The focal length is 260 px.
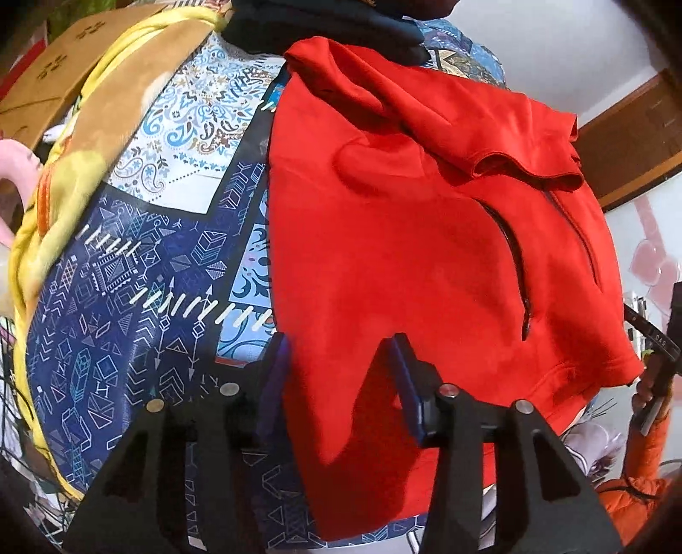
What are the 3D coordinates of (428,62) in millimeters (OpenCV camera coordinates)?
(148, -360, 313)

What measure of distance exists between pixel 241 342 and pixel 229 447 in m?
0.088

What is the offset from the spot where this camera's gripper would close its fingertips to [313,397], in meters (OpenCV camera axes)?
(-0.013, 0.023, -0.016)

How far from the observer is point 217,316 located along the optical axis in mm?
138

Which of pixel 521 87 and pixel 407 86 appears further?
pixel 521 87

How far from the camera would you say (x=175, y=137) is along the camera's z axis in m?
0.162

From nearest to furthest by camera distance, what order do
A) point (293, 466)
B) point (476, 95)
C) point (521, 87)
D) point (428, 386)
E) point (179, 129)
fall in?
point (428, 386) < point (293, 466) < point (179, 129) < point (476, 95) < point (521, 87)

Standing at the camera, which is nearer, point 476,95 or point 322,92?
point 322,92

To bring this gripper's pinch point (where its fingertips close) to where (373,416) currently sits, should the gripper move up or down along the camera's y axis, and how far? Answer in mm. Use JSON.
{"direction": "down", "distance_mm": 32}

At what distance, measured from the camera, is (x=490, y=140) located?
0.184m

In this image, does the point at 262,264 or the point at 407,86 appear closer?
the point at 262,264

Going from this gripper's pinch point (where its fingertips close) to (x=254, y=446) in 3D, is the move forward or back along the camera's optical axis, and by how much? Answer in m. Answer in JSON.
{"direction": "back", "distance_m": 0.068}

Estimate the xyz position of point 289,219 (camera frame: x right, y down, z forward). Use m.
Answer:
(-0.033, -0.036, 0.166)

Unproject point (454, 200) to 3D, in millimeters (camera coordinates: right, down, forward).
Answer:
(85, -57, 178)

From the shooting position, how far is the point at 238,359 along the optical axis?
13.2cm

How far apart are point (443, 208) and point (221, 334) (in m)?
0.168

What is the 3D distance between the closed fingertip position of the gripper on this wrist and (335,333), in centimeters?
0.6

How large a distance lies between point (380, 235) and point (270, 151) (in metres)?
0.112

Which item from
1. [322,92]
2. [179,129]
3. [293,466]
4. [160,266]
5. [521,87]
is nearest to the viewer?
[293,466]

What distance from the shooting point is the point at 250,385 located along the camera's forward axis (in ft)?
0.259

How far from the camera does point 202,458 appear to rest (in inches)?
1.81

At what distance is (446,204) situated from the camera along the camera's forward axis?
0.580ft

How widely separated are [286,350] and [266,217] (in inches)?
3.91

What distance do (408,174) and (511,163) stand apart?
12.1cm

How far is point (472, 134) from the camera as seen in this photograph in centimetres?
19.2

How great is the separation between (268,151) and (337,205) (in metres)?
0.076

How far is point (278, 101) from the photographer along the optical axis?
0.660 feet
